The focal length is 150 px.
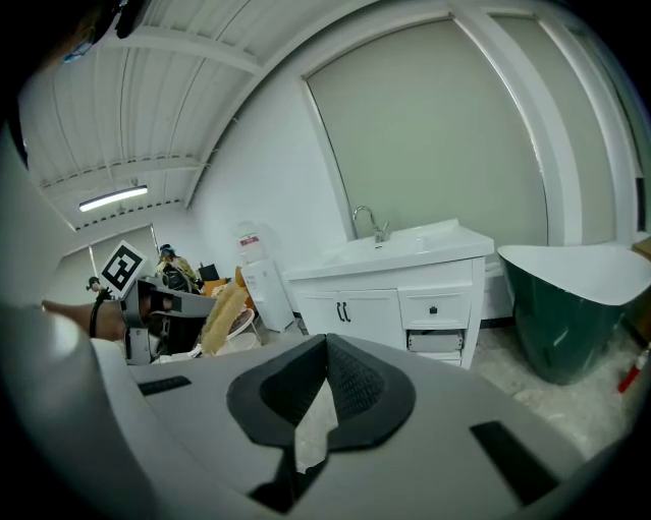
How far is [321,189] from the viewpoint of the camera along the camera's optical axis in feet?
3.858

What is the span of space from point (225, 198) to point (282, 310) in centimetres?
188.8

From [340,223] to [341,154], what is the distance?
0.614 m

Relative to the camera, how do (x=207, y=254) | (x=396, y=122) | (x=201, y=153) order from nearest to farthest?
1. (x=396, y=122)
2. (x=201, y=153)
3. (x=207, y=254)

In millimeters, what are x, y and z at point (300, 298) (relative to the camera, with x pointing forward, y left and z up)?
(962, 163, -248)

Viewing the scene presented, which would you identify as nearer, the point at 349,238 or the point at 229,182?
the point at 349,238

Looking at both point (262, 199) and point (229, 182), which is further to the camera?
point (229, 182)

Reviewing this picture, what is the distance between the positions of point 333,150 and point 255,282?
156.6 cm

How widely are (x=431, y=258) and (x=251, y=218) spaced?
1938mm

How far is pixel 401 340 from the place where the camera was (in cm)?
67.3

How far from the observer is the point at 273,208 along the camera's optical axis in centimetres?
153.4

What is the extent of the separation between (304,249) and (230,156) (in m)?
1.774

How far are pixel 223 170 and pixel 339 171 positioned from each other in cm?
190.5

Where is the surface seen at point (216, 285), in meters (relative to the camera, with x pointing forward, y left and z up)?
(2.793, 2.262, -0.531)

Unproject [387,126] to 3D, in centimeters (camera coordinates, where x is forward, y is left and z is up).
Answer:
(89.8, -46.9, 100.9)

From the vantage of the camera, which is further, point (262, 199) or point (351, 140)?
point (262, 199)

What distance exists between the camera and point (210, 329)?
0.163 meters

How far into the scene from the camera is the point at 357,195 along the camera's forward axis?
1200mm

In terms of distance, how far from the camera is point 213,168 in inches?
81.18

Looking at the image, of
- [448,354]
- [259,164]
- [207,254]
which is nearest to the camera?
[448,354]

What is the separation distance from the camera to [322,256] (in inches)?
45.67

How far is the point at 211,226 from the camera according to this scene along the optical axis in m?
2.649

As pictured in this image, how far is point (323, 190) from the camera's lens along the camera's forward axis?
117.0cm
